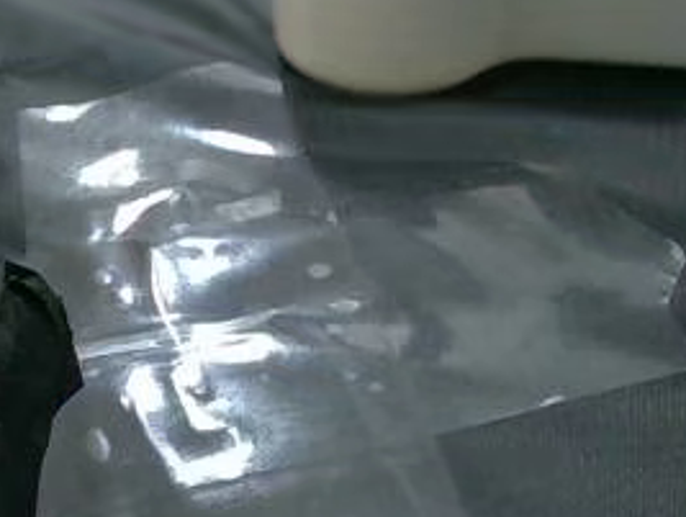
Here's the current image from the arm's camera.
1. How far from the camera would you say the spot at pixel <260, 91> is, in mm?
It's about 234 mm away.
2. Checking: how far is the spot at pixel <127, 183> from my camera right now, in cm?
It's roughly 21 cm from the lens.
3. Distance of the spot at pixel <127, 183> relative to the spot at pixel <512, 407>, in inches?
Best guess: 4 in.
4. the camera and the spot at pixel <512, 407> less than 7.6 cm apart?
no
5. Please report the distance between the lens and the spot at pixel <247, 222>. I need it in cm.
The camera is 20 cm from the spot at pixel <247, 222>.
